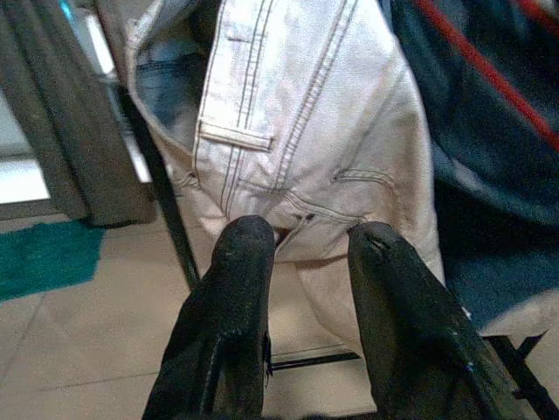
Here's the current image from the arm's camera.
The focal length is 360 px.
Estimate depth: the surface at column 98, row 122. In millimetres, please. Roughly is fine. 1015
How far does the surface at column 443, row 298 lie from the point of view of this shot in millimetres? Roughly is fine. 66
Which sits further from the lens, the surface at column 225, row 262 or the surface at column 36, row 397? surface at column 36, row 397
